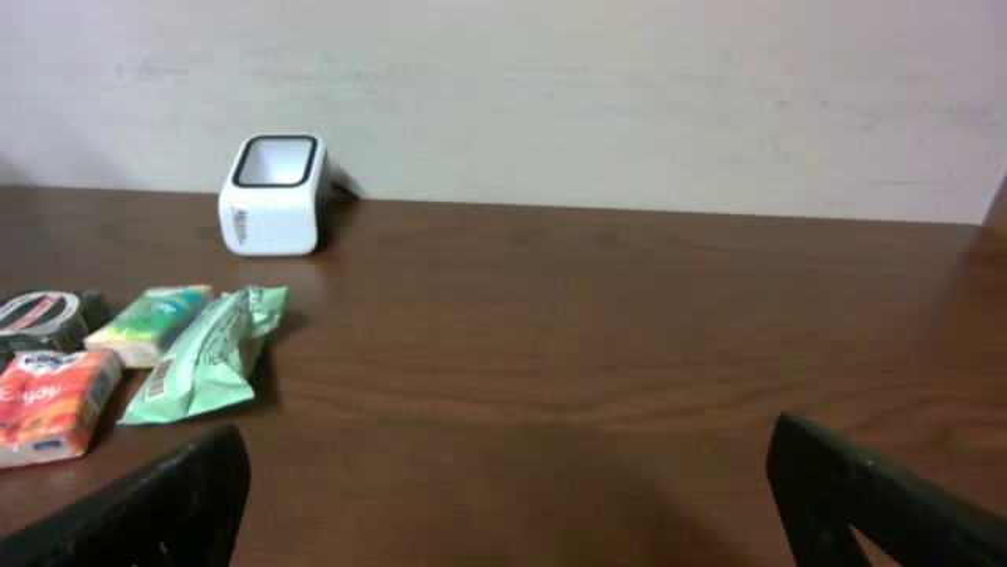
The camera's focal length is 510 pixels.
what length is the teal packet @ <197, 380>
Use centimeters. 10.5 centimeters
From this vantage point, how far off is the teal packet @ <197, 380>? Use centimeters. 29.8 centimeters
